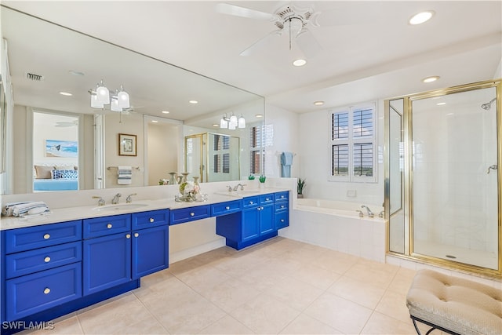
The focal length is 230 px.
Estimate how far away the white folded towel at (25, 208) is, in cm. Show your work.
Endpoints: (2, 210), (48, 207)
Actual span ≈ 37.6 cm
Span in pixels = √((48 − 2)² + (210 − 207)²) = 46 px
Depth = focal length × actual span / span in pixels = 230 × 37.6 / 46 = 188.0 cm
